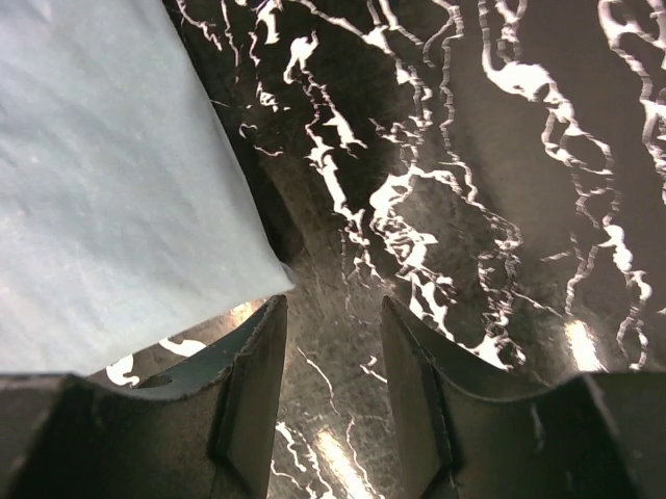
camera to the spot at pixel [343, 448] distance pls
Tell me briefly. It's about 0.259 metres away.
How far does the spot at pixel [337, 148] sit from the spot at pixel [343, 23]? Tell me briefly. I get 0.054 metres.
What's the distance to the spot at pixel [559, 260] from the camera position? Tell me briefly. It's about 0.221 metres away.
Less than 0.3 metres from the camera: is that where the spot at pixel [583, 64] is? (yes/no) Yes.
How far into the scene is the spot at pixel [337, 148], counting from the camera? Tell me briefly. The spot at pixel [337, 148] sits about 0.197 metres away.
dist the spot at pixel [536, 87] to the spot at pixel [559, 260]? Tell me briefly. About 0.091 metres apart.
Guess how far the spot at pixel [536, 87] is from the lens. Tell me briefly. The spot at pixel [536, 87] sits about 0.191 metres away.
distance camera the spot at pixel [343, 23]
Tell me briefly. Roughly 0.180 metres from the viewpoint.
